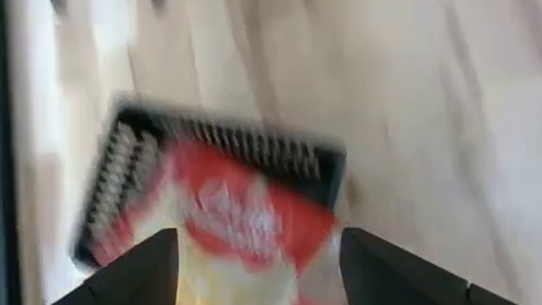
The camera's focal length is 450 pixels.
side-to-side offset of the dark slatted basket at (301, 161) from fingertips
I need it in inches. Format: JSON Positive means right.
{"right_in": 1.3}
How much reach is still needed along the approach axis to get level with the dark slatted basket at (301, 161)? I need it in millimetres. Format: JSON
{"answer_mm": 137}
